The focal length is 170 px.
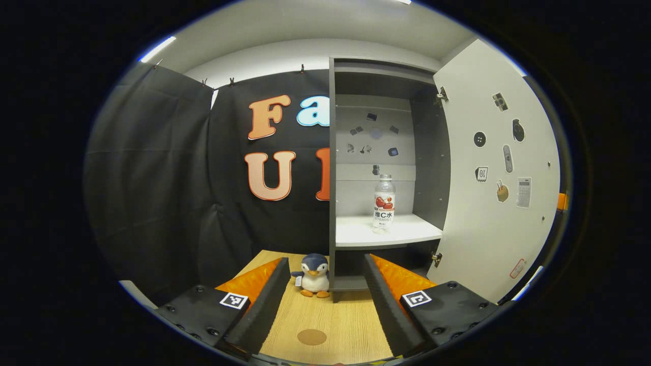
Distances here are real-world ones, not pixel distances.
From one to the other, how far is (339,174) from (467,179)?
503mm

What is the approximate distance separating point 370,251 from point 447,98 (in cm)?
77.9

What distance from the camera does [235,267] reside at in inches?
36.63

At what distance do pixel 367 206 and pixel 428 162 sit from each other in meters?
0.340

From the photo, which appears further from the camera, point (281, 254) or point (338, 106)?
point (281, 254)

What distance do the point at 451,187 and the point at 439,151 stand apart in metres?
0.159

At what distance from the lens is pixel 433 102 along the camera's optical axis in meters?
0.444

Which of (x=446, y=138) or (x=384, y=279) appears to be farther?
(x=446, y=138)

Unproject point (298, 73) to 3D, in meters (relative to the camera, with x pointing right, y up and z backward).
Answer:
(-0.214, 0.901, -0.888)

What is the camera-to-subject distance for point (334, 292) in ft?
1.837

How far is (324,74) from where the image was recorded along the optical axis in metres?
0.889

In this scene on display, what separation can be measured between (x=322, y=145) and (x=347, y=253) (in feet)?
2.125

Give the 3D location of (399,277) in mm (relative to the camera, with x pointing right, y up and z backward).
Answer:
(55, -80, -99)

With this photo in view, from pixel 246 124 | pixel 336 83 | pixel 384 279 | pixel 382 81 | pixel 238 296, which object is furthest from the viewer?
pixel 246 124

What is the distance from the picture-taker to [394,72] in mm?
377

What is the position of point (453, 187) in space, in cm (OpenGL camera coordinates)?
(37.6, -0.7, -38.9)

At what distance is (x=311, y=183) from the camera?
0.892m

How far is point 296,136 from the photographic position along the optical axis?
2.937 ft

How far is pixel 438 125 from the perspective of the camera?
452 mm

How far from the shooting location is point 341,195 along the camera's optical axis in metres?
0.714

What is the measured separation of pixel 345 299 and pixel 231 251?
86.4cm

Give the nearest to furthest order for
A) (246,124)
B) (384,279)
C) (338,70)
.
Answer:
1. (384,279)
2. (338,70)
3. (246,124)

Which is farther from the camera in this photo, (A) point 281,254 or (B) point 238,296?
(A) point 281,254
